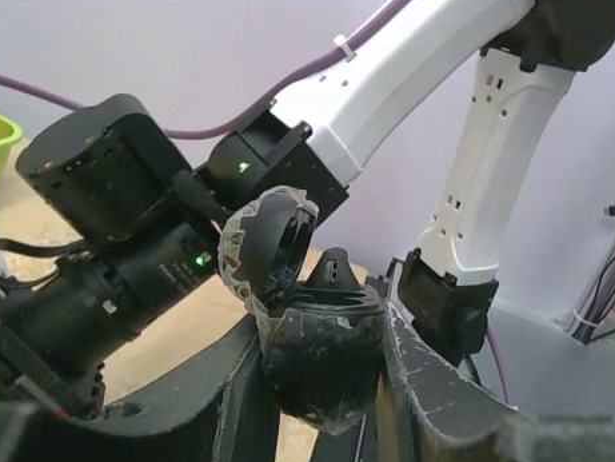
The spot at 56,172 lies at roughly 24.8 centimetres from the camera.
The spot at 163,258 is farther from the camera than the spot at 195,395 by 19.3 centimetres.
The direct distance between the spot at 320,410 and the spot at 56,172 works out to 20.0 centimetres.
From where the picture was taken, the spot at 44,329 is about 27.4 centimetres away.
The estimated depth of the spot at 320,410 from the camera is 9.7 centimetres.
Ranking the spot at 198,258 and the spot at 11,425 by depth, the farther comes out as the spot at 198,258.
